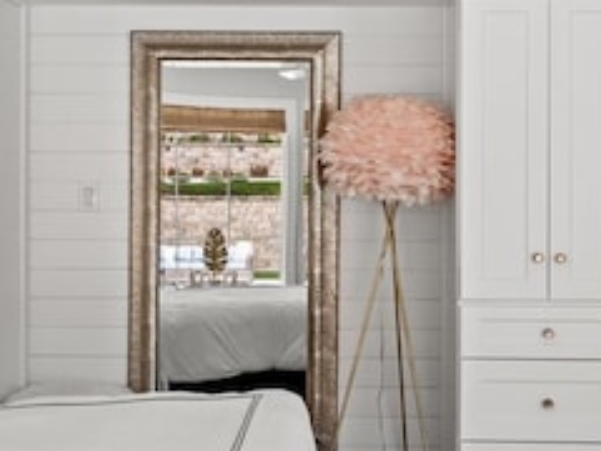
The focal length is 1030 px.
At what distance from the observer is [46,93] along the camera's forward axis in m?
4.39

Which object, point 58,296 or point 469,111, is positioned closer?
point 469,111

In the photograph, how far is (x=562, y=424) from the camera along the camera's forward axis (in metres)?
3.70

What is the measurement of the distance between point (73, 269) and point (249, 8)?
133 centimetres

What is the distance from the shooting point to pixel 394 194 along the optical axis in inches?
153

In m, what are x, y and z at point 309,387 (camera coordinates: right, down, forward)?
(0.04, 0.68, 4.35)

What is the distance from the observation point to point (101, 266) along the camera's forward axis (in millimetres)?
4388

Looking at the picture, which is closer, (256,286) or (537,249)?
(537,249)

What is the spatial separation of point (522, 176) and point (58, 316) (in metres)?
2.04

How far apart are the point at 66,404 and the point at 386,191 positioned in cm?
168

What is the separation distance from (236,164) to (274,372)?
899mm

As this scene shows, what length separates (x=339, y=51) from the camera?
4.32 meters

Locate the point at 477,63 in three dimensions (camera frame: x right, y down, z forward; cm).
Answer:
(64, -58, 370)

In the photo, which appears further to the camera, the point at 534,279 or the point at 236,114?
the point at 236,114

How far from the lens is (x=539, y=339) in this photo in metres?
3.70

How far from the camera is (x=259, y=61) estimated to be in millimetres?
4358

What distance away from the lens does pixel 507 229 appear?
12.2 feet

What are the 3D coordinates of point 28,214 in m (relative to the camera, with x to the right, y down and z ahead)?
(-1.14, -0.05, 4.38)

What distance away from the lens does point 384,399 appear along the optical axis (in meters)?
4.31

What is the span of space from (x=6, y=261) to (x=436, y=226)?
5.88 feet

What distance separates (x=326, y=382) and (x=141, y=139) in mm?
1288
